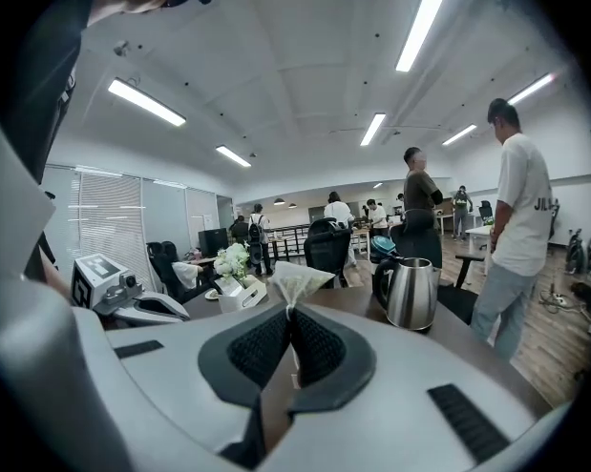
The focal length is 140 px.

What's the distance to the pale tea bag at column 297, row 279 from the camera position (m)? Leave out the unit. 0.12
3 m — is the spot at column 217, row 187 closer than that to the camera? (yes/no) no
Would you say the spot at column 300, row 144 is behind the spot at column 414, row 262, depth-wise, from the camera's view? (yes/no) yes
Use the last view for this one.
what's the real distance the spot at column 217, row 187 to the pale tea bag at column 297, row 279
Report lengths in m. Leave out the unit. 4.87
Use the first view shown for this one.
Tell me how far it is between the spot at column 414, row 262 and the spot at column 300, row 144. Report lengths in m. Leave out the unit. 4.88
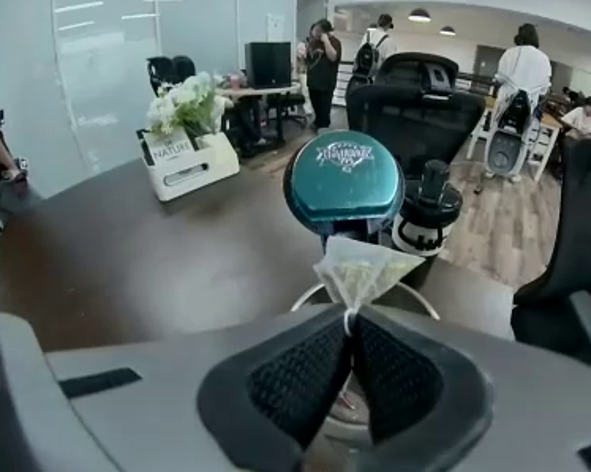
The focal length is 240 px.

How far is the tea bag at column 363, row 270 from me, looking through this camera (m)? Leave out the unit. 0.12
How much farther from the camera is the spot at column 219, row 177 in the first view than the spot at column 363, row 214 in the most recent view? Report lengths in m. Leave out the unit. 3.96
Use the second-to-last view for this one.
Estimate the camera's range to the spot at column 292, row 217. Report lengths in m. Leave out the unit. 5.46
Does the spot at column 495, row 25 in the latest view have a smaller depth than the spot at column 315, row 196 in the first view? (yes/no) yes
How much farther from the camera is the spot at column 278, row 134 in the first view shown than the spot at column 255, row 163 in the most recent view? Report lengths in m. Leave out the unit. 1.08
